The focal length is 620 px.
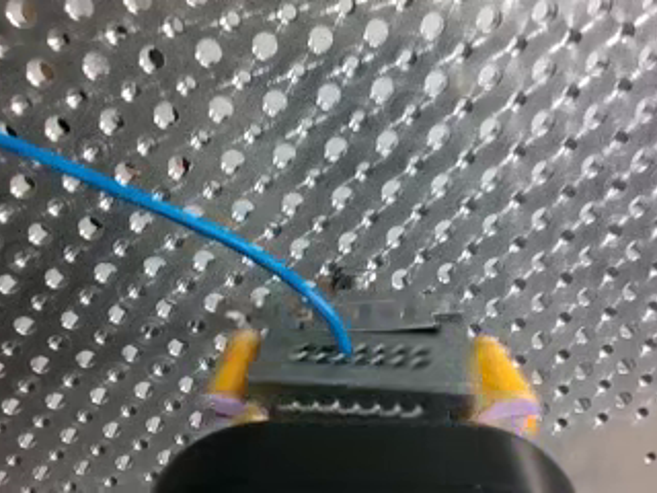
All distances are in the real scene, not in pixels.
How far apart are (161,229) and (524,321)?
0.529 ft

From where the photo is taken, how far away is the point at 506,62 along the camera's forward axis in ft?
0.744

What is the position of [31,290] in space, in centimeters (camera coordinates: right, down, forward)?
(-12.2, 1.8, 26.2)

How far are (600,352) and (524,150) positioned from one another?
0.355ft

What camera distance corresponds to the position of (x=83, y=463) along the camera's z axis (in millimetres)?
304

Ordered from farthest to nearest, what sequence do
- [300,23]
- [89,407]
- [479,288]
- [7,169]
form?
1. [89,407]
2. [479,288]
3. [7,169]
4. [300,23]

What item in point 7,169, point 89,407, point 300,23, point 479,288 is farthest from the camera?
point 89,407

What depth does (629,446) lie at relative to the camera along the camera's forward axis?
0.989ft

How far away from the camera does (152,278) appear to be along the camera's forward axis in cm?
26.0

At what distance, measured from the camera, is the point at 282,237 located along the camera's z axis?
0.254 meters

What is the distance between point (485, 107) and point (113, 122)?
0.139 m

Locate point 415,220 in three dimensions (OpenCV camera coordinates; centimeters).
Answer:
(3.6, -1.1, 25.1)

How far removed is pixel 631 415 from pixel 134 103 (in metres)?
0.264

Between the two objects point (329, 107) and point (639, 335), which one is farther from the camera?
point (639, 335)

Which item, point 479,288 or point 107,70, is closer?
point 107,70

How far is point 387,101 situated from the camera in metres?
0.232

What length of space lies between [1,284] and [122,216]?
61 mm

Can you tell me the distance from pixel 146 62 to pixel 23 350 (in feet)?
0.451

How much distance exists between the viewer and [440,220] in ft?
0.826

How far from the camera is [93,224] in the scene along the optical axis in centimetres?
25.4

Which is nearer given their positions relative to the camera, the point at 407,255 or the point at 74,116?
the point at 74,116

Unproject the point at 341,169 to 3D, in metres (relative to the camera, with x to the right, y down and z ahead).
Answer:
(0.005, -0.030, 0.242)

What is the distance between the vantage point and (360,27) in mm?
222
